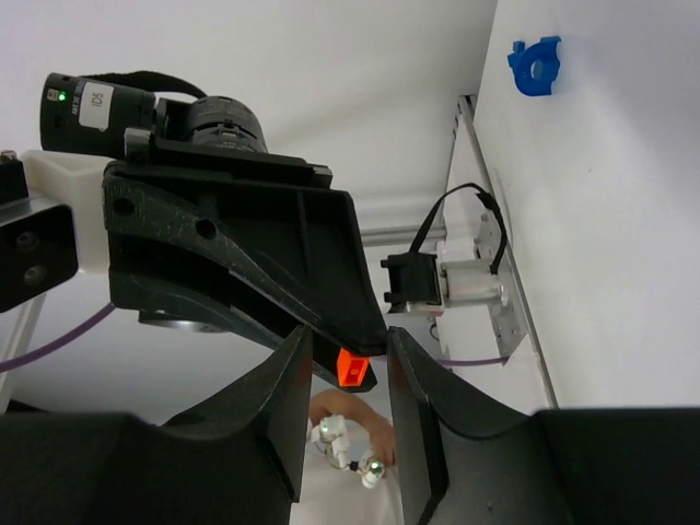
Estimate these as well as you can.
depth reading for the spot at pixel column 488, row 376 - 70.5 cm
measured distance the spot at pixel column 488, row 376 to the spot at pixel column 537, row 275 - 27.6 cm
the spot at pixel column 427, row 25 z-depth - 63.8 cm
